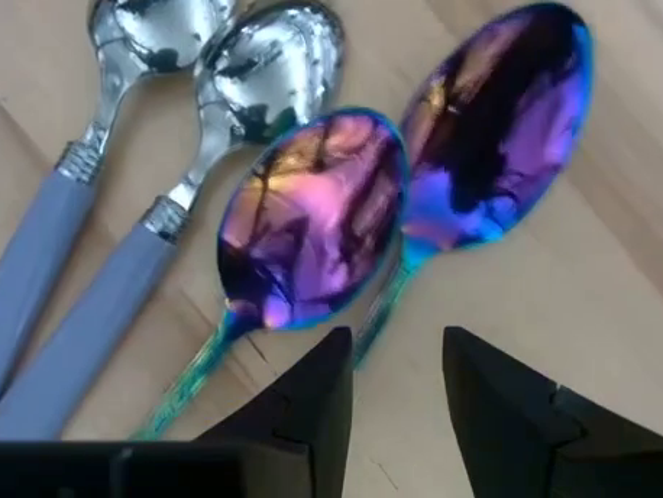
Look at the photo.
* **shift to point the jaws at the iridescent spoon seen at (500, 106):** 0.024 metres to the right; 0.051 metres up.
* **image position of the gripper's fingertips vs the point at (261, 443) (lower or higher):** Higher.
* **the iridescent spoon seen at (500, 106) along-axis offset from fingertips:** 0.025 metres.
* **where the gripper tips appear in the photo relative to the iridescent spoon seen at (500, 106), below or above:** Below.
